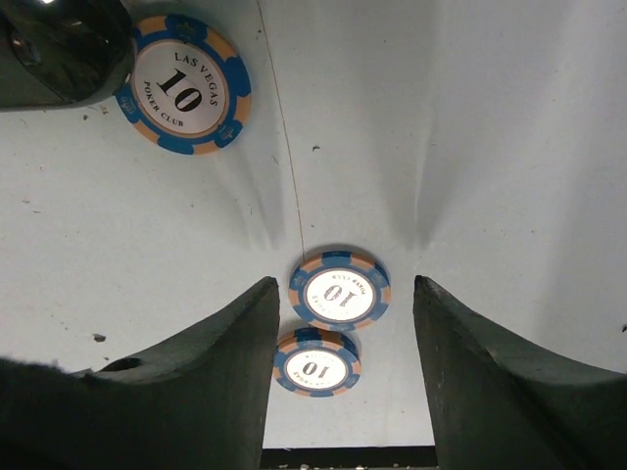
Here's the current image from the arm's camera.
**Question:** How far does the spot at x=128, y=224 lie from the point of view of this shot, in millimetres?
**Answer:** 158 mm

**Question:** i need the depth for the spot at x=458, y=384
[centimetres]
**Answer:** 8.4 cm

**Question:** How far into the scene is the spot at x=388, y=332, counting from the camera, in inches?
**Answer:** 7.0 in

